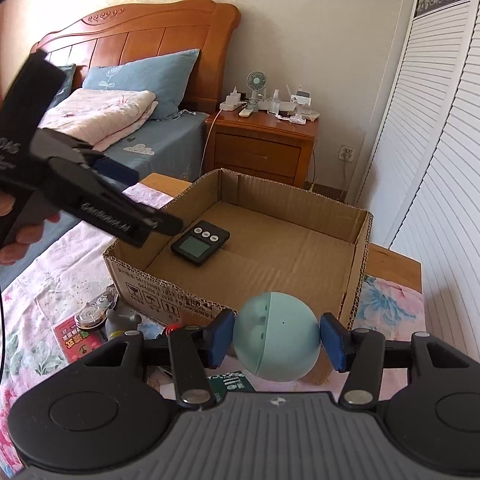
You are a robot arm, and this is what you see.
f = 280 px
Operator: Would it be false to say the timer at (200, 242) is to the left of the grey figurine at (121, 321) from the camera's view? Format: JSON
Robot: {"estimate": "yes"}
Operator: To get the grey figurine at (121, 321) sharp after focusing on the pale teal ball at (276, 336), would the focus have to move closer in? Format: JSON
Robot: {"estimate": "no"}
Operator: If the column index for the timer at (200, 242) were accidentally copied from the grey figurine at (121, 321), would it be too large or too small, with columns numbered left to right? Format: JSON
Robot: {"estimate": "too small"}
Operator: Reading the picture as a north-up map, is the timer at (200, 242) further north than the pale teal ball at (276, 336)? Format: JSON
Robot: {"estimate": "yes"}
Operator: Under the convention that brightness falls off with distance from the lens in a depth image, which object shows up more dimly, the grey figurine at (121, 321) or the pale teal ball at (276, 336)? Format: JSON
Robot: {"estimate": "the grey figurine"}
Operator: If you spun the picture half a turn, which of the pale teal ball at (276, 336) or the timer at (200, 242) would sit higher in the frame? Format: JSON
Robot: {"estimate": "the pale teal ball"}
